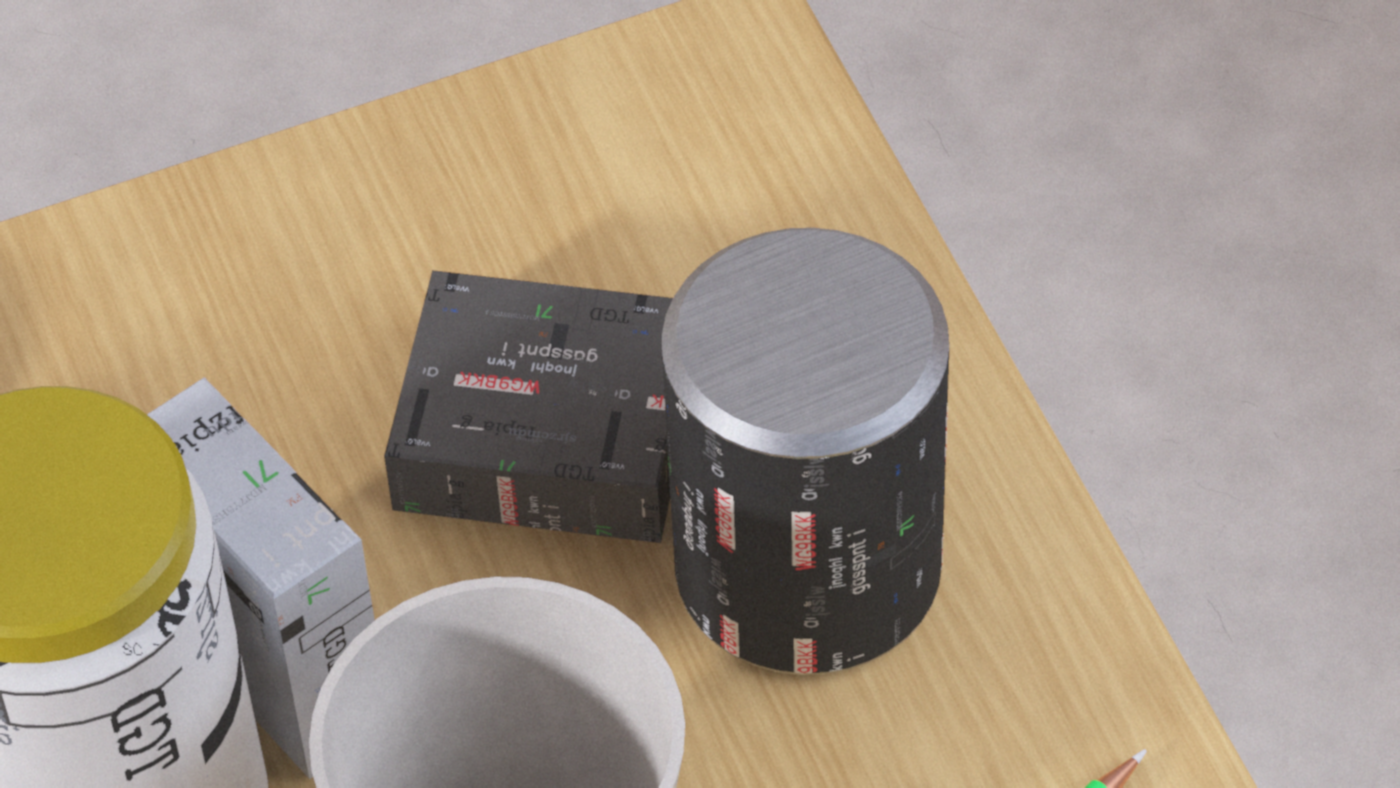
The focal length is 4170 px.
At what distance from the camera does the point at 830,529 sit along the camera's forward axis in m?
1.08

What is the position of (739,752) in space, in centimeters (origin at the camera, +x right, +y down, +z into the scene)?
(1.1, 9.7, 112.3)

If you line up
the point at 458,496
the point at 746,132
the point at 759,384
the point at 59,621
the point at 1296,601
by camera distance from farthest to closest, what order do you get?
the point at 1296,601, the point at 746,132, the point at 458,496, the point at 759,384, the point at 59,621

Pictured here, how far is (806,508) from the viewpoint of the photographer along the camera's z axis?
1068 mm

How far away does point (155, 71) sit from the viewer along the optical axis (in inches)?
92.90

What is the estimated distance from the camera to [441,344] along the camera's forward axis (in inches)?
46.16

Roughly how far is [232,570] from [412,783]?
7.2cm

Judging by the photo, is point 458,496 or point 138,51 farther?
point 138,51

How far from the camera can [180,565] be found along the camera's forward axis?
3.265 ft

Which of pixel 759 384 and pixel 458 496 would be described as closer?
pixel 759 384

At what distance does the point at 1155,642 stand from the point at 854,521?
0.11 meters

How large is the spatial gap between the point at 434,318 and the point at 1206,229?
1.15 meters

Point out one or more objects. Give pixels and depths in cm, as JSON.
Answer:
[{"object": "box", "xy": [534, 408], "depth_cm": 115.8}]

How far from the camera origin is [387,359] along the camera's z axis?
1205 mm

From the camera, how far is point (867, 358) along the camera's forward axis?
1.06m

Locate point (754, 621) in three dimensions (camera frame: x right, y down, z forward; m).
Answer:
(0.015, 0.061, 1.116)

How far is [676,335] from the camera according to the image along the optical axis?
1.07 meters

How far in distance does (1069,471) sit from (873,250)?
0.12m
